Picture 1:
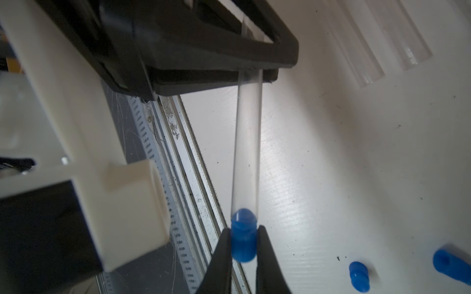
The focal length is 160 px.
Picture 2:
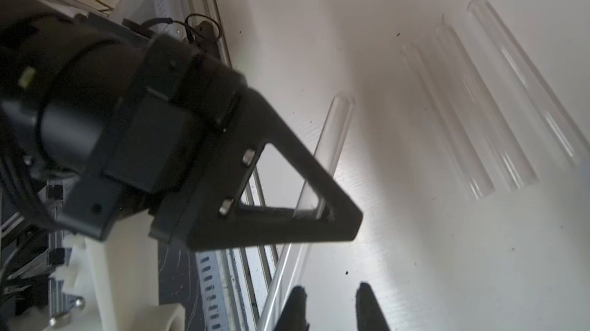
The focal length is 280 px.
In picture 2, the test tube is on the right.
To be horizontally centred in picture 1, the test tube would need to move left.
